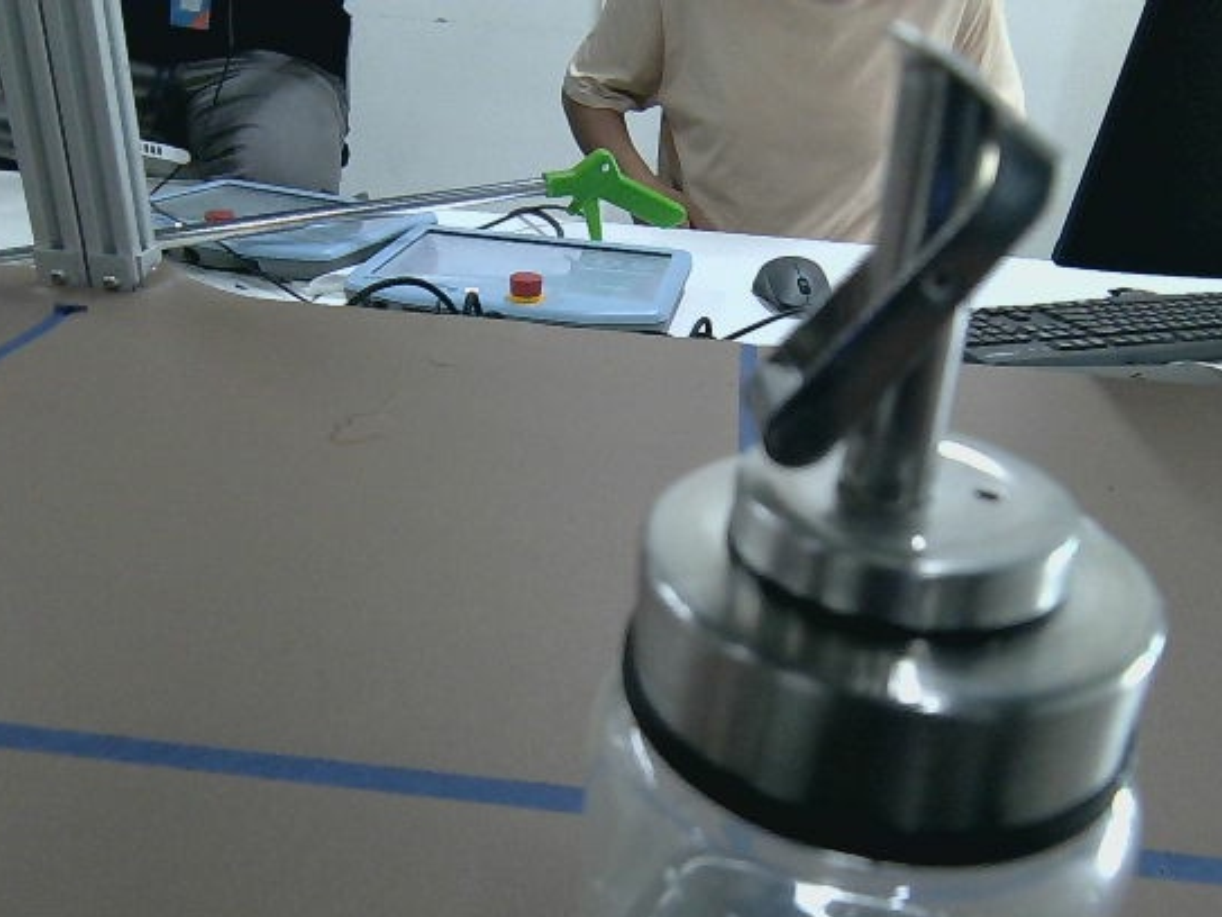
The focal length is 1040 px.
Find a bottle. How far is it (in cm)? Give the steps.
Location: (865, 825)
Edge pixels: (643, 546), (1160, 611)
Size in pixels = √((1160 − 643)² + (611 − 546)²) = 521 px
Real size ≈ 4.9 cm
Depth = focal length × real size / size in pixels = 1040 × 4.9 / 521 = 9.8 cm
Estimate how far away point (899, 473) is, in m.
0.096
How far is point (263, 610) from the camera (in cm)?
36.9
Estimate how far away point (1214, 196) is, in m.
0.691
